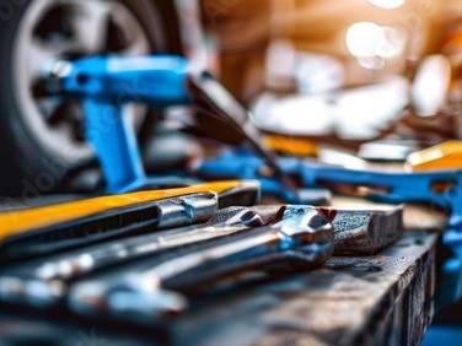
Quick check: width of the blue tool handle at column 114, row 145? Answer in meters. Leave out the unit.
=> 0.041
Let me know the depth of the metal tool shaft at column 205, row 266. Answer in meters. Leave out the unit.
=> 0.550
